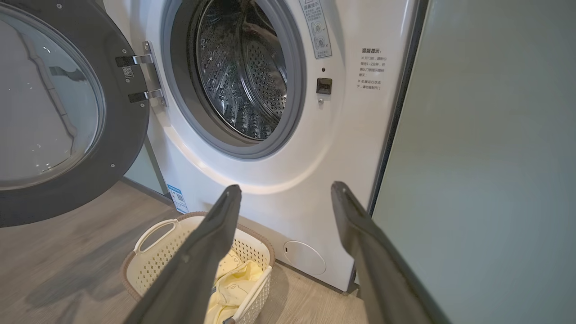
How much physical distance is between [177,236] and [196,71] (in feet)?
1.323

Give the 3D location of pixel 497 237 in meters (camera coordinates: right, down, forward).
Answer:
(0.285, 0.103, 0.286)

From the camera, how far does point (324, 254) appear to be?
47.3 cm

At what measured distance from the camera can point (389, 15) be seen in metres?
0.230

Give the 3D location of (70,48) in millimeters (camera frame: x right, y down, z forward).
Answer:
(-360, -188, 348)

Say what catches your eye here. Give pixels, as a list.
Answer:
- drum (243, 68)

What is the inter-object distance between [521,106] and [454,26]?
0.108m

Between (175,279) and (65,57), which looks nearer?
(175,279)

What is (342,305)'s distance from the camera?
50.5 centimetres

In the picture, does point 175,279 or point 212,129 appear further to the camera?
point 212,129

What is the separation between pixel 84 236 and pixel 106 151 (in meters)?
0.476

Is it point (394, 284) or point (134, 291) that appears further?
point (134, 291)

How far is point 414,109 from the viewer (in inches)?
10.36

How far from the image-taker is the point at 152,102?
51.1 centimetres

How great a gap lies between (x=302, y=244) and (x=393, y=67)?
38.9 centimetres

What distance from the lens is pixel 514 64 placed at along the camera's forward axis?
0.202 metres

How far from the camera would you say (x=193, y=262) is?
0.065 m

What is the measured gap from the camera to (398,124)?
280 mm
